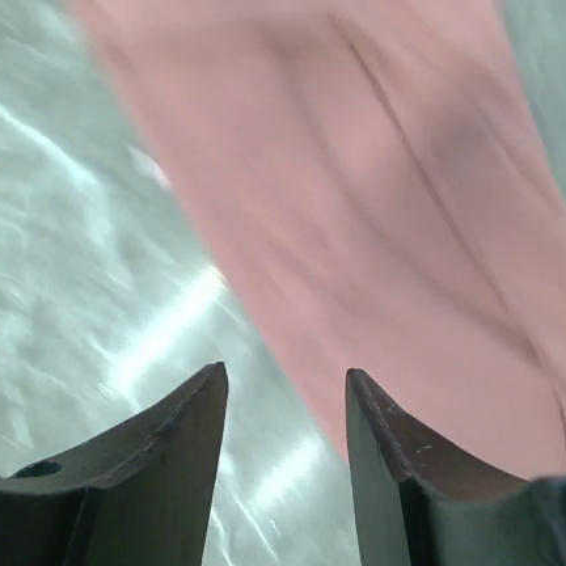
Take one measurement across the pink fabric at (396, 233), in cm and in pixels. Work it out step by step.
Real span ≈ 20.5 cm
Edge pixels: (246, 308), (545, 161)
Span in pixels = √((545 − 246)² + (308 − 161)²) = 333 px
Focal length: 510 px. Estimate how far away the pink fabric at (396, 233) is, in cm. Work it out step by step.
Depth = focal length × real span ÷ span in pixels = 510 × 20.5 ÷ 333 = 31.4 cm
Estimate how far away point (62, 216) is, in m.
0.314
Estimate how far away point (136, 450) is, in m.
0.085
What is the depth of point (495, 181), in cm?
31.3
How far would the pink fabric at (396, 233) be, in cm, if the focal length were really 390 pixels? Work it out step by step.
Depth = focal length × real span ÷ span in pixels = 390 × 20.5 ÷ 333 = 24.0 cm
